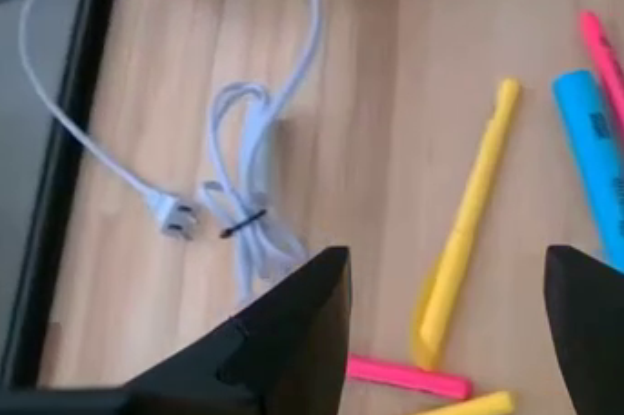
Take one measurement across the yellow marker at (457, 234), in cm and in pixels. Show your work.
True span ≈ 13.6 cm
Edge pixels: (418, 364), (504, 80)
Span in pixels = √((504 - 418)² + (364 - 80)²) = 297 px
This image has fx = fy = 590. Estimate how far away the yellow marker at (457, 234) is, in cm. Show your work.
Depth = focal length × true span / span in pixels = 590 × 13.6 / 297 = 27.0 cm
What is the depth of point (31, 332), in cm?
41.0
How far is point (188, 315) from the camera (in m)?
0.350
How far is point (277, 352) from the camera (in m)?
0.067
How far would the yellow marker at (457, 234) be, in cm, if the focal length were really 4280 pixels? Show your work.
Depth = focal length × true span / span in pixels = 4280 × 13.6 / 297 = 196.0 cm
